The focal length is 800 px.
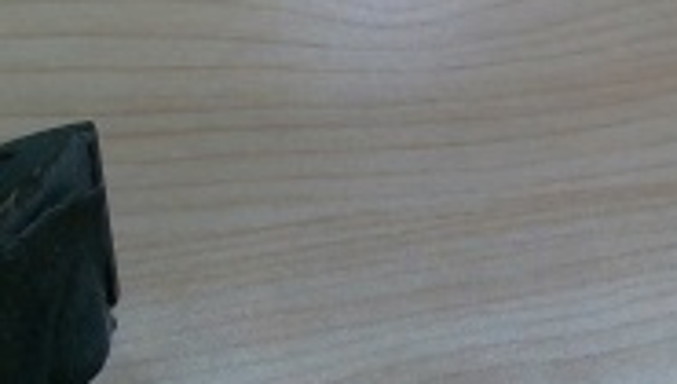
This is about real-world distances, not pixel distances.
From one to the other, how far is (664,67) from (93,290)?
12.5cm

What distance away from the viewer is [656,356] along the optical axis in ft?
0.405

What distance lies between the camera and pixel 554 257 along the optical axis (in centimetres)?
13.2

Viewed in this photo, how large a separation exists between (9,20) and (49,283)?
8.8 cm

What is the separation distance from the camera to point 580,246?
0.134 m

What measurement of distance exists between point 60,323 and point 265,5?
9.3 centimetres

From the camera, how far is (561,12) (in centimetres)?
16.7

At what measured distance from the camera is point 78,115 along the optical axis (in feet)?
0.455

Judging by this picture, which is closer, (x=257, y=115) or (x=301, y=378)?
(x=301, y=378)

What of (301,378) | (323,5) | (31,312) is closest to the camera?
(31,312)

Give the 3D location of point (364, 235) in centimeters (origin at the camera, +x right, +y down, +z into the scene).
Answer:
(0.5, 0.7, 13.1)

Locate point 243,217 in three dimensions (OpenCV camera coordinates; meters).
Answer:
(-0.015, 0.004, 0.131)

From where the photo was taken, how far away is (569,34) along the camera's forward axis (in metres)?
0.163

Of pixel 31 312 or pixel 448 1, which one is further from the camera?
pixel 448 1

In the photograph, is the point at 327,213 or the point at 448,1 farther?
the point at 448,1

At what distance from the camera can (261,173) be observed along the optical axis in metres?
0.136

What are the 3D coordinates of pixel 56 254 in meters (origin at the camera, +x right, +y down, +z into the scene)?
(-0.027, 0.006, 0.080)

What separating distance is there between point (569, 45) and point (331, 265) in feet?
0.240

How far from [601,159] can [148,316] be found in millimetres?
84

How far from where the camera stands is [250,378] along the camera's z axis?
116 mm

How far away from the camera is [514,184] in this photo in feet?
0.458

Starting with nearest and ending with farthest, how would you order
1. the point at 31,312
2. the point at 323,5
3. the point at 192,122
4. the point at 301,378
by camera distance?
the point at 31,312 → the point at 301,378 → the point at 192,122 → the point at 323,5
